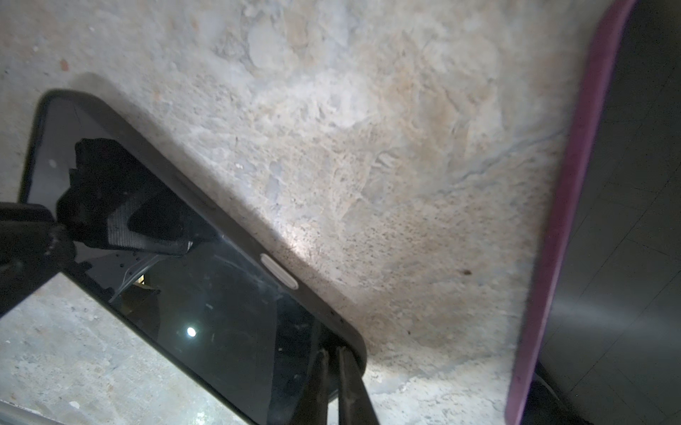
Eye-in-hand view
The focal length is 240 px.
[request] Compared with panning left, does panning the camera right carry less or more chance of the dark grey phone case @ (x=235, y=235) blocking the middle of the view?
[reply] less
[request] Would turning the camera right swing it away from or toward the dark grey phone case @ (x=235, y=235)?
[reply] away from
